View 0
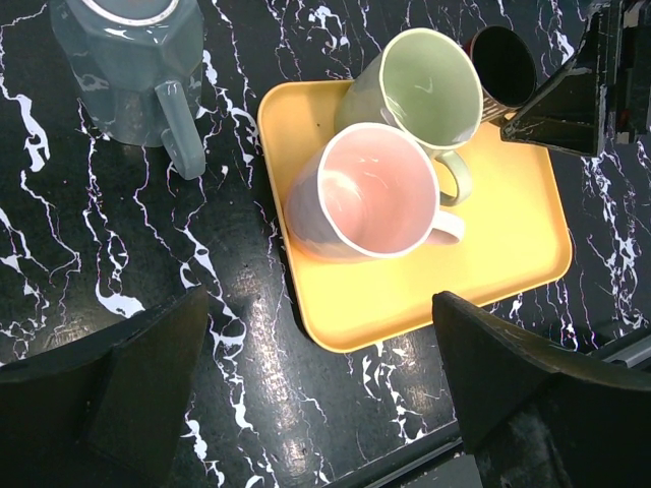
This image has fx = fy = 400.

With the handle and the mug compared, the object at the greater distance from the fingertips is the mug.
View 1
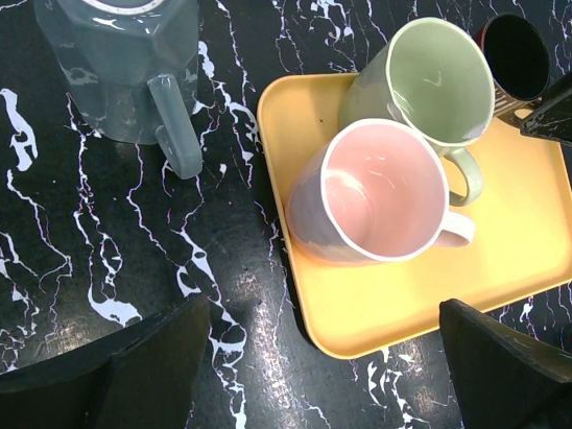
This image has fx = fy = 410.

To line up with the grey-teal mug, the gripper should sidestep left.
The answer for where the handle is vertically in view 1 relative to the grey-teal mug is down.
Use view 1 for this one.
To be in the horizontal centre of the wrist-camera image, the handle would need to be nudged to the right.
